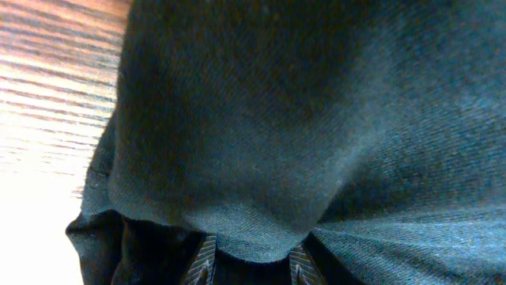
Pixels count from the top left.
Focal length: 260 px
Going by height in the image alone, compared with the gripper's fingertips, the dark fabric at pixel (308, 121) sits higher.
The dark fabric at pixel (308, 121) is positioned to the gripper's right.
